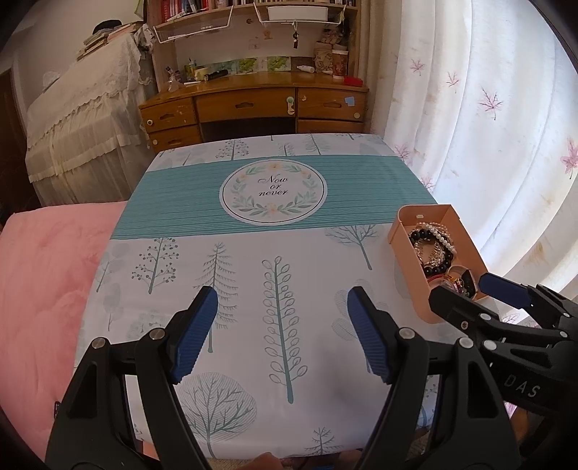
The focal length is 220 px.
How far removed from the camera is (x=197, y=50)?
1.079 meters

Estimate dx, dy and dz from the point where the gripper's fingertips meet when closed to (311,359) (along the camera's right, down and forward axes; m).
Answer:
(0.032, 0.111, 0.081)

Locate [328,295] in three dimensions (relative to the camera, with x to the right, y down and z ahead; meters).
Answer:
(0.057, 0.085, 0.266)

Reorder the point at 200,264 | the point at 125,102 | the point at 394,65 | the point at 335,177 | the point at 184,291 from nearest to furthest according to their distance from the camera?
1. the point at 184,291
2. the point at 200,264
3. the point at 335,177
4. the point at 394,65
5. the point at 125,102

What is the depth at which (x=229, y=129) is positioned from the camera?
40.77 inches

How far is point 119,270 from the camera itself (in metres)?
0.290

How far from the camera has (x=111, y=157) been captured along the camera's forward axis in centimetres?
96.6

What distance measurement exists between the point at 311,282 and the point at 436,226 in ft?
0.835

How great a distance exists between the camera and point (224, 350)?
0.721 ft

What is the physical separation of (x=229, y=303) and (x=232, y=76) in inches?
54.11

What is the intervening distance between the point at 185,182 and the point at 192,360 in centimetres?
44.0

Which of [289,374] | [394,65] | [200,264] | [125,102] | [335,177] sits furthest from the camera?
[125,102]

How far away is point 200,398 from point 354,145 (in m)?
0.609

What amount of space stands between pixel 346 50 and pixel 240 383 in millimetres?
1607

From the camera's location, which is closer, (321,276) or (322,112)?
(321,276)

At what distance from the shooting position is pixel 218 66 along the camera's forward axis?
118.6cm

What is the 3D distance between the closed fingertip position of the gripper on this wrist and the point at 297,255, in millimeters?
180

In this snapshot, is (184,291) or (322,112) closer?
(184,291)

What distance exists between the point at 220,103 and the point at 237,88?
0.372 feet

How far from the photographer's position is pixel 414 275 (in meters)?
0.245

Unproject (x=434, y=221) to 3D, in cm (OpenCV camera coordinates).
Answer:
(27.1, -1.0, 33.1)

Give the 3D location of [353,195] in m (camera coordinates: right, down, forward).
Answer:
(0.132, -0.059, 0.398)

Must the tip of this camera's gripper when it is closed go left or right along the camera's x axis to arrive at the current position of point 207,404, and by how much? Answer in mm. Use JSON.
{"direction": "left", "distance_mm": 81}

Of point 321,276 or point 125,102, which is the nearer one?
point 321,276

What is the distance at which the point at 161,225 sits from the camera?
0.359 meters

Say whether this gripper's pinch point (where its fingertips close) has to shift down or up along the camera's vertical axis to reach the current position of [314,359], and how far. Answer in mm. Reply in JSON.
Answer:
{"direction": "down", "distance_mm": 111}

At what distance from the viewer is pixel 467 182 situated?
1.215ft
